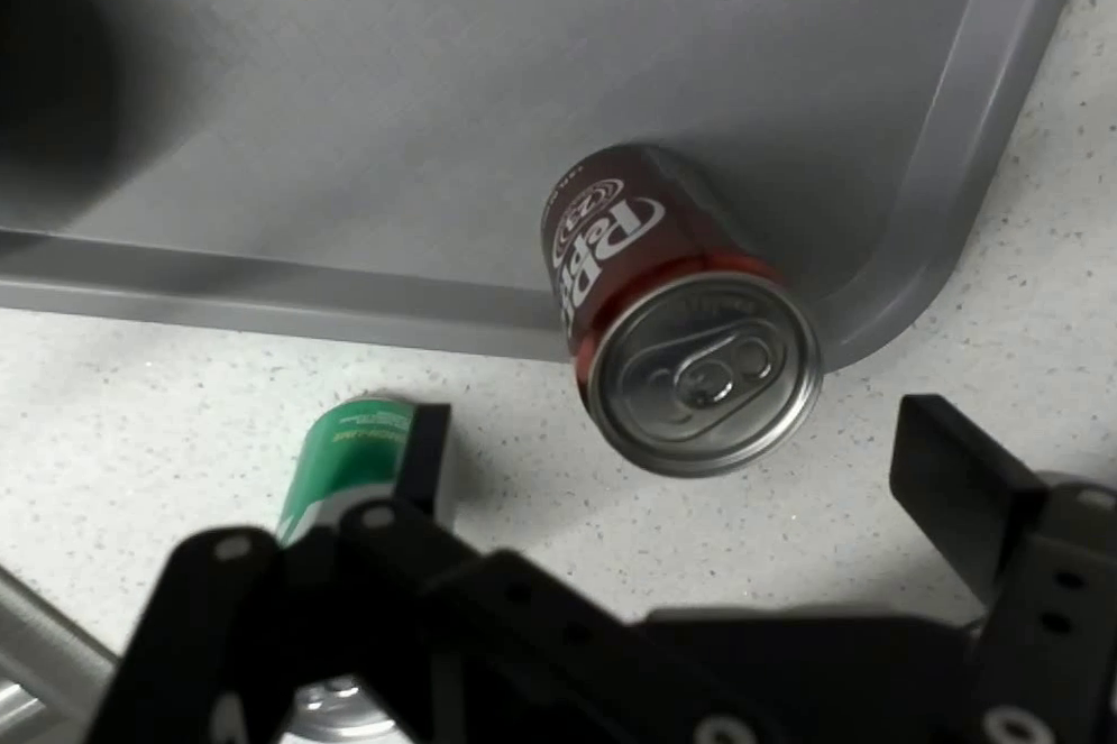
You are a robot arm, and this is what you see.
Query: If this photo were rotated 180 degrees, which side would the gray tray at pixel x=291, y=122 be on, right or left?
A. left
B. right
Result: B
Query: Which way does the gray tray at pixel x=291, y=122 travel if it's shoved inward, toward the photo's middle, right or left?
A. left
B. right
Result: B
